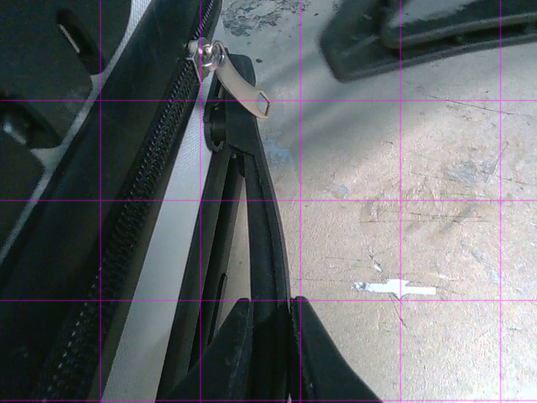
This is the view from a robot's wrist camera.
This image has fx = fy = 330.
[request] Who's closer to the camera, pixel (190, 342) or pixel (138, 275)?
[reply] Pixel (138, 275)
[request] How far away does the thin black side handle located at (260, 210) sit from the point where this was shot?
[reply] 3.7 inches
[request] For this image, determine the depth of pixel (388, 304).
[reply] 6.2 inches
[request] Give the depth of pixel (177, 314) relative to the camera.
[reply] 4.3 inches
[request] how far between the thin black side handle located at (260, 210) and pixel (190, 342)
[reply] 2.2 inches
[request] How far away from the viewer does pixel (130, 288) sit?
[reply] 3.1 inches
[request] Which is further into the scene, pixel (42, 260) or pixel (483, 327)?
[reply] Pixel (483, 327)
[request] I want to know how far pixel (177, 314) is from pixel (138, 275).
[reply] 1.2 inches
